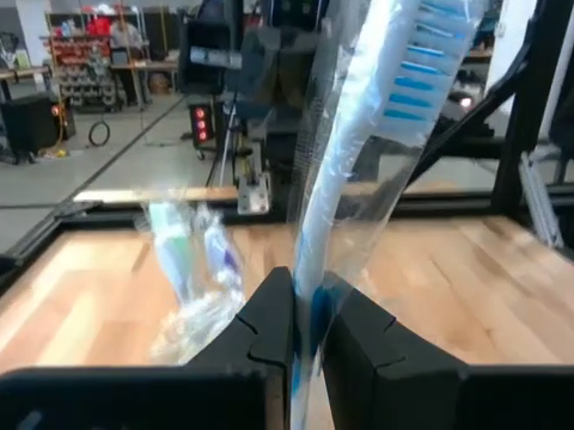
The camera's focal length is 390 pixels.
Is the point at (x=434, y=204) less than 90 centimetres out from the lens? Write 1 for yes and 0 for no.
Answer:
1
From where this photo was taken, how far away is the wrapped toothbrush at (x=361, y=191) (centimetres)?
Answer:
8.6 centimetres
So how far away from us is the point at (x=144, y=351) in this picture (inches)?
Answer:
14.8 inches
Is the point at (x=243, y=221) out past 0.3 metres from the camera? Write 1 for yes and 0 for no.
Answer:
1
